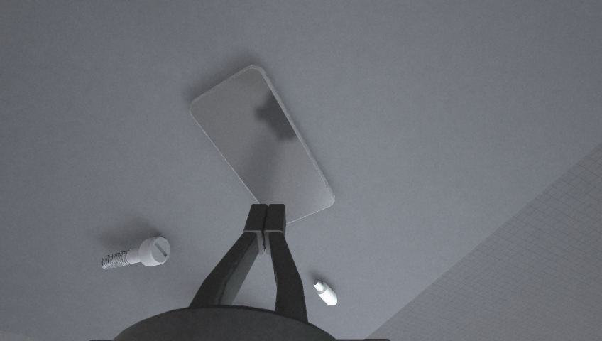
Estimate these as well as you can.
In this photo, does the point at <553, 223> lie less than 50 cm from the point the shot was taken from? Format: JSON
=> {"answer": false}
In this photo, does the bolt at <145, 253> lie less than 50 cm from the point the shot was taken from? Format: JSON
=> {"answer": true}
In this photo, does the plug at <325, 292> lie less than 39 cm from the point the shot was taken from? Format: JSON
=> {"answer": true}
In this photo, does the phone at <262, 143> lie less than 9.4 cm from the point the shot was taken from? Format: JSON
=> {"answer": false}
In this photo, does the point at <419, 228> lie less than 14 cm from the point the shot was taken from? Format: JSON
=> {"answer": false}
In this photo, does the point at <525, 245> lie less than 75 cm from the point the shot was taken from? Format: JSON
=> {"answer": false}
